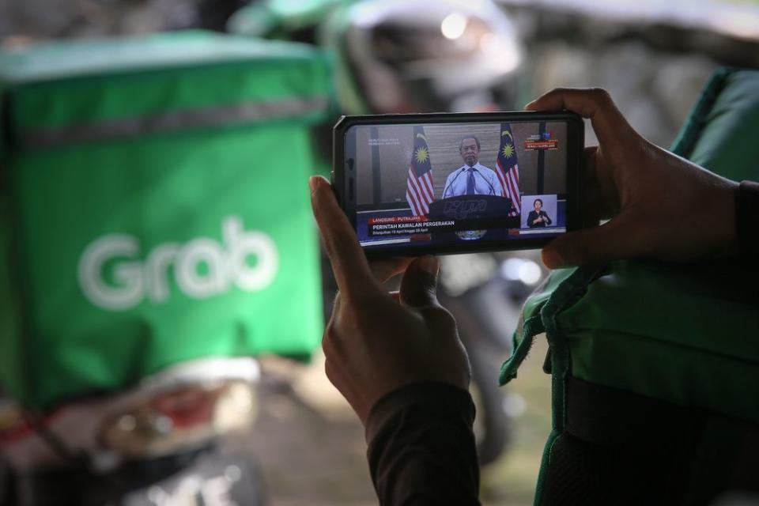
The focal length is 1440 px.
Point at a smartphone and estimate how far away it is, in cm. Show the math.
Pixel: (458, 180)
Edge pixels: (332, 183), (579, 175)
Span in pixels = sqrt((579 - 332)**2 + (183 - 175)**2) = 247 px
True span ~ 15.8 cm
Depth = focal length * true span / span in pixels = 1440 * 15.8 / 247 = 92.1 cm
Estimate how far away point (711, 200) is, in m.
0.886
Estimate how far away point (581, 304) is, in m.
0.854
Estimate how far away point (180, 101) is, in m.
1.373
